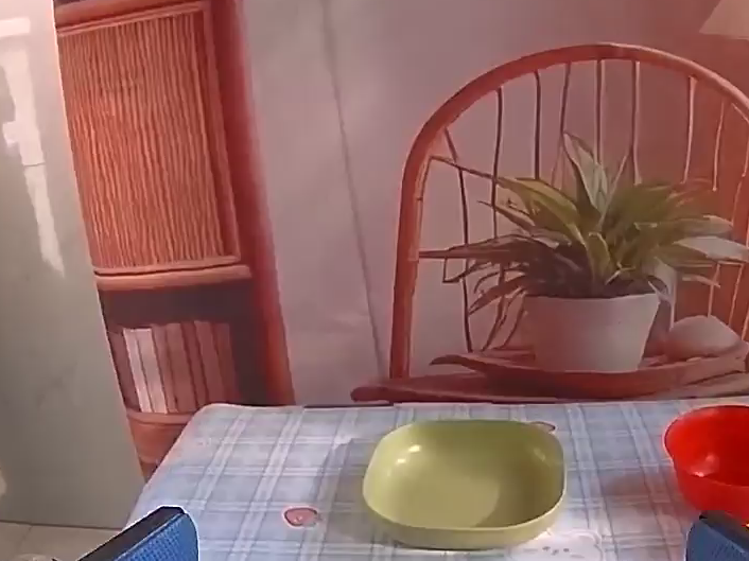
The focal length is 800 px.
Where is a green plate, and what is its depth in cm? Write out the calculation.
Pixel: (443, 484)
Endpoints: (363, 485), (563, 485)
Size in pixels = 563 − 363 = 200 px
Physical size ≈ 14.9 cm
Distance = focal length × physical size ÷ size in pixels = 800 × 14.9 ÷ 200 = 59.6 cm
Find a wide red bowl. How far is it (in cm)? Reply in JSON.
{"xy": [738, 460], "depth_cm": 59.3}
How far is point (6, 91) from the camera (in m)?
1.091
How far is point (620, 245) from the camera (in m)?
0.786
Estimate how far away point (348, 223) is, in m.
0.783
